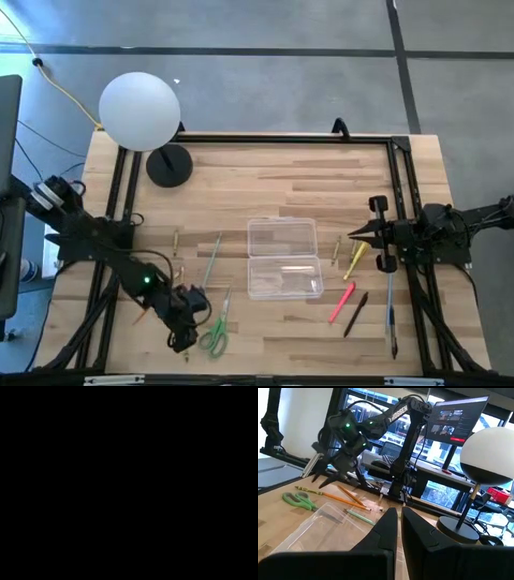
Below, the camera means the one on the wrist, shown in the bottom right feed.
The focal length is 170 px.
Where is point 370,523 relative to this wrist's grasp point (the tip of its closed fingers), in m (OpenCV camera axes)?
(-0.054, 0.098, 0.398)

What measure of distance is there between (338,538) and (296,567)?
1.259 feet

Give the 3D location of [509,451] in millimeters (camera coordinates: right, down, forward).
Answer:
(382, -100, 541)

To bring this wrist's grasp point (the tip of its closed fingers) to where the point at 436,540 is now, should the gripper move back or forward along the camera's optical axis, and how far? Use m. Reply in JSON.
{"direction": "back", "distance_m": 0.046}

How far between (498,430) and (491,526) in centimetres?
334.7

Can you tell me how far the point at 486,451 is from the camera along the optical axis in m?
0.56

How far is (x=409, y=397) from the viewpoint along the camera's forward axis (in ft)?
1.97

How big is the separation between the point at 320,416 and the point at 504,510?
3.53 m

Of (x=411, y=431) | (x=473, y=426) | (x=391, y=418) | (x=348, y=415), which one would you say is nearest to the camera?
(x=348, y=415)

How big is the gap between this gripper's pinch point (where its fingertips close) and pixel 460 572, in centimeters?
7.2

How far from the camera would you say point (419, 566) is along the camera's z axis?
0.216 feet

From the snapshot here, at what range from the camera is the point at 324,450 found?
499 mm

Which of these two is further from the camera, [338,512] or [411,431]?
[411,431]

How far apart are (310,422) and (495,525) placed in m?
3.95

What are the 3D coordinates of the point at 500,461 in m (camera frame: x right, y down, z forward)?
(0.355, -0.070, 0.541)

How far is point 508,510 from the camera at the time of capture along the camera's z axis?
2.80m

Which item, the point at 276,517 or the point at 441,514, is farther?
the point at 441,514

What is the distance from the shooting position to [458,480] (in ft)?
3.79

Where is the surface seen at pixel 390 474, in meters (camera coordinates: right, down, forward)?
(0.019, -0.044, 0.766)

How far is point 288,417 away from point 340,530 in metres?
3.45

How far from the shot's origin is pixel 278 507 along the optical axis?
41.9 cm

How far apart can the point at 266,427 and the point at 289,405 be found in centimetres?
289.5

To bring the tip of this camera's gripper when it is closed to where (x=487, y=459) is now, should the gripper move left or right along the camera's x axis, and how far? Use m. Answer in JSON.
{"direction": "right", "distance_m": 0.313}

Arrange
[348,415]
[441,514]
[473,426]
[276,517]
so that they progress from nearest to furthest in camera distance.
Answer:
1. [276,517]
2. [348,415]
3. [441,514]
4. [473,426]

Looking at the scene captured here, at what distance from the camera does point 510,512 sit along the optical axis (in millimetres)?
2861

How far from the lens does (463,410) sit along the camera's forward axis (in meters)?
1.24

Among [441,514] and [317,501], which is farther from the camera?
[441,514]
